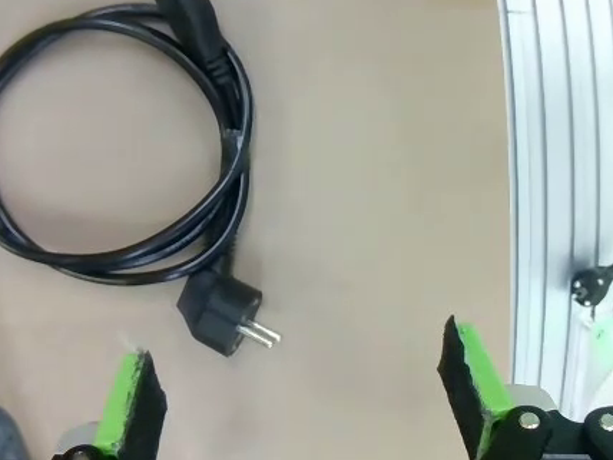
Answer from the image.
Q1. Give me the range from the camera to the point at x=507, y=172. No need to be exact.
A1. 27 cm

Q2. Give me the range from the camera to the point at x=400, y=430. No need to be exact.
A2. 30 cm

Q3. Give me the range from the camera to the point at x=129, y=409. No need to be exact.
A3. 11 cm

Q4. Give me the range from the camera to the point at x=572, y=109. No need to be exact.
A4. 42 cm

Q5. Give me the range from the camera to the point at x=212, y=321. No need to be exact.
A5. 25 cm

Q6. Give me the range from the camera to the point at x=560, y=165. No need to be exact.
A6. 42 cm

